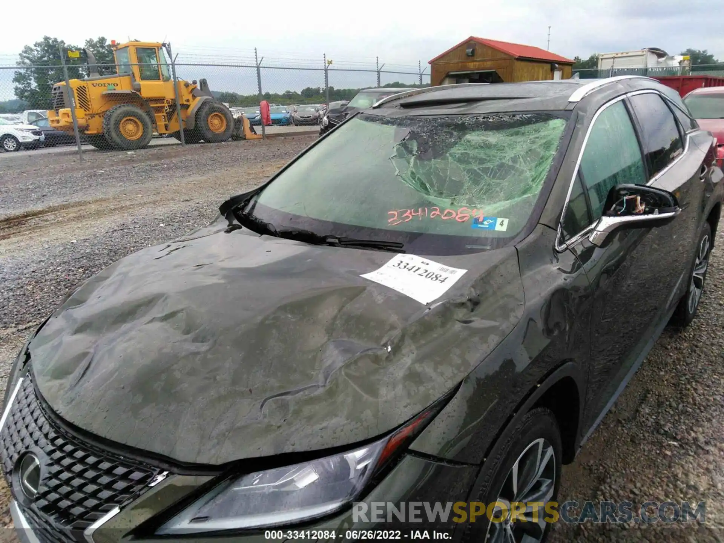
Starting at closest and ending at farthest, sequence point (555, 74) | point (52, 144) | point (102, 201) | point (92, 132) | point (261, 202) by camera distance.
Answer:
1. point (261, 202)
2. point (102, 201)
3. point (92, 132)
4. point (555, 74)
5. point (52, 144)

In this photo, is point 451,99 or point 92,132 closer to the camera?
point 451,99

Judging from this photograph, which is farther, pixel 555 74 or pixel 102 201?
pixel 555 74

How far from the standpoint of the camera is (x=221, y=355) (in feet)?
5.08

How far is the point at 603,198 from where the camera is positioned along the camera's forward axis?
7.64ft

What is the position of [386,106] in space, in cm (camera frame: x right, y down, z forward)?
(15, -100, 313)

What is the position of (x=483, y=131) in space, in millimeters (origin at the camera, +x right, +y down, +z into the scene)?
(591, -677, 2502)

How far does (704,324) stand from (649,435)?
1624mm

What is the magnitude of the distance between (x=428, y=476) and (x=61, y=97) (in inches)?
696

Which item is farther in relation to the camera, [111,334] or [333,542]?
[111,334]

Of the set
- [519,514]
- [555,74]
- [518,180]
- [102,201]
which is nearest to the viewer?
[519,514]

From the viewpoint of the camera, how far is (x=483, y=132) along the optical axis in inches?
98.5

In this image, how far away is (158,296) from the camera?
192 cm

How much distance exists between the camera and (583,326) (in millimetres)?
1935

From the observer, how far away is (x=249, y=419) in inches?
52.9

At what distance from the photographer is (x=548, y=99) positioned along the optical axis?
2531 mm

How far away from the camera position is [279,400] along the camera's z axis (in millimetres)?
1388

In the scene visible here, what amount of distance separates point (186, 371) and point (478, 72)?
55.1ft

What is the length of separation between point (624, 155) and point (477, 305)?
4.97 ft

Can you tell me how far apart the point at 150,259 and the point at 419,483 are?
1672 mm

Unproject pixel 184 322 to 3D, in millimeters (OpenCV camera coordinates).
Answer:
(-592, 171, 1726)

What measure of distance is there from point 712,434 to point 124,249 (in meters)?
5.41

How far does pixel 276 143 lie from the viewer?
16625mm
